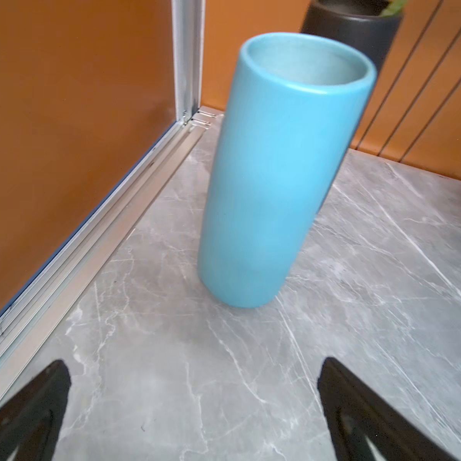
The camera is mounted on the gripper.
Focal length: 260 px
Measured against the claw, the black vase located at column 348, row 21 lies right.
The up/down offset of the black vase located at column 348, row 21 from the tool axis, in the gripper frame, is 12.9 centimeters up.
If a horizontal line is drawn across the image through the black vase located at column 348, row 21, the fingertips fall below it.
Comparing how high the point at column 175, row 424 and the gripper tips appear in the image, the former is lower.
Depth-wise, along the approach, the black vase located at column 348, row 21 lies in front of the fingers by 17.4 centimeters.
